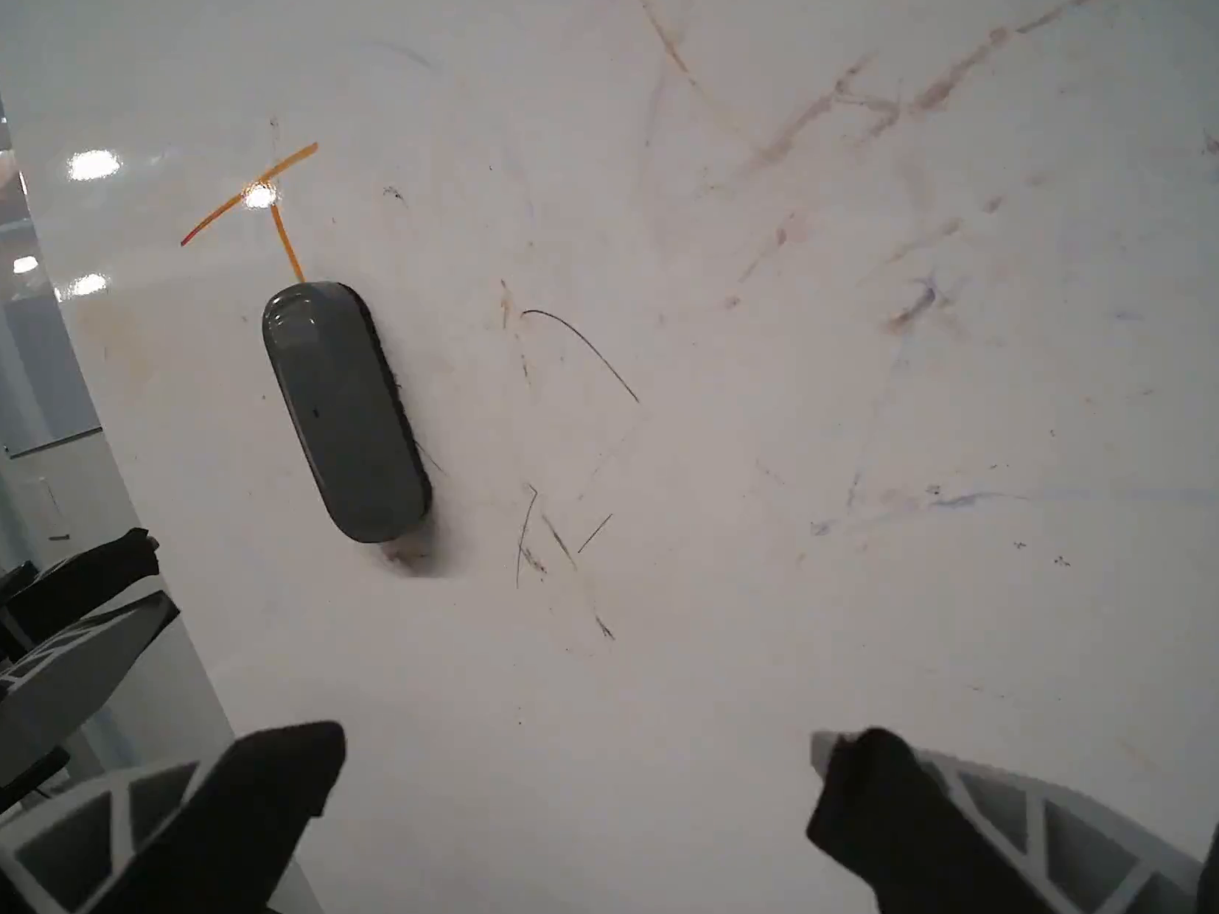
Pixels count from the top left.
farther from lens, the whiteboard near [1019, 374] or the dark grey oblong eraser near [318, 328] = the dark grey oblong eraser
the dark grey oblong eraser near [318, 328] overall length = 4.8 inches
